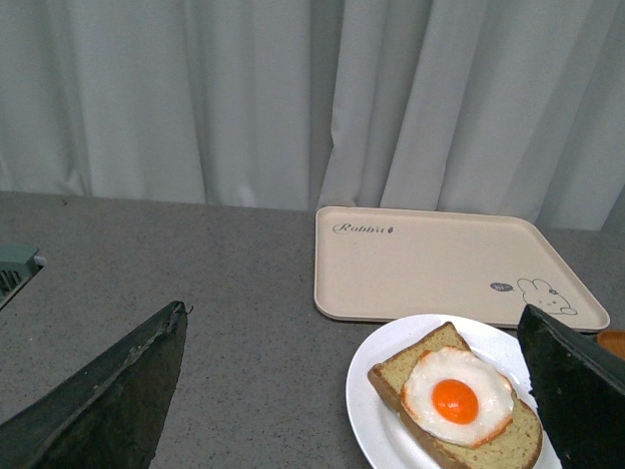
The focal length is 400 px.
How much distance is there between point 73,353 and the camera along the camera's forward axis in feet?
1.367

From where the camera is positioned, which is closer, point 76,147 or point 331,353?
point 331,353

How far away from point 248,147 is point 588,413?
61.7 cm

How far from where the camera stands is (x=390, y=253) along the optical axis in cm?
60.9

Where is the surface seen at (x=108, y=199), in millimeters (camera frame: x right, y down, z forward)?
(-353, -60, 690)

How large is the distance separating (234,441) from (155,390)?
1.008 feet

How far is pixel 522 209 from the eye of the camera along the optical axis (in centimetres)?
70.4

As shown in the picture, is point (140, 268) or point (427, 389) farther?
point (140, 268)

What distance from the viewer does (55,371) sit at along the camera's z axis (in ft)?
1.301

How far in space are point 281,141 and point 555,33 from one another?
408 mm

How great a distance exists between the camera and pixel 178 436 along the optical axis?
0.347 m

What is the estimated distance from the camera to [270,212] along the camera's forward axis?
689mm

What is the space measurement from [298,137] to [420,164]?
0.651 ft

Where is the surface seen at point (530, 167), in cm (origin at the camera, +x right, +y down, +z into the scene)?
(36.1, -11.0, 66.0)

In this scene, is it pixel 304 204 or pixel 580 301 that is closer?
pixel 580 301

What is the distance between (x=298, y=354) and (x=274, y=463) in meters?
0.120

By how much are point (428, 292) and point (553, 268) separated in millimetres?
228

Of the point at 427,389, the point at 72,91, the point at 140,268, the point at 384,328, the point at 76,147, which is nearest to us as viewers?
the point at 427,389

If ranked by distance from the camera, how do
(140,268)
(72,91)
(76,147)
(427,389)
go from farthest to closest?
(76,147)
(72,91)
(140,268)
(427,389)

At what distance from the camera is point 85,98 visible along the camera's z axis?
1.965 ft

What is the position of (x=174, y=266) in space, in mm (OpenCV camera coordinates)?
(-190, 44, 551)

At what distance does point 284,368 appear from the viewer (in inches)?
16.43

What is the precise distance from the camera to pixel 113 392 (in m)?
0.067
